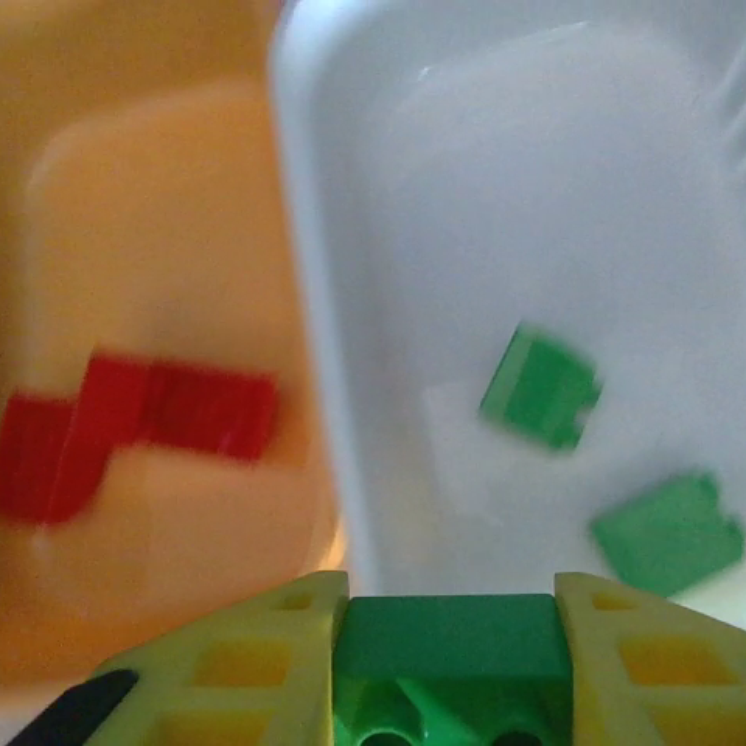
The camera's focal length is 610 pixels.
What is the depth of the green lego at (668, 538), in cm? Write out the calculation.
Real size: about 3.7 cm
Edge pixels: (612, 566), (719, 513)
Size in pixels = sqrt((719 - 612)^2 + (566 - 513)^2) = 119 px
Distance from the camera = focal length * real size / size in pixels = 610 * 3.7 / 119 = 19.0 cm
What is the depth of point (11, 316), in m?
0.256
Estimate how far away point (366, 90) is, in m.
0.229
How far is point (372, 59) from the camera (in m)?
0.223
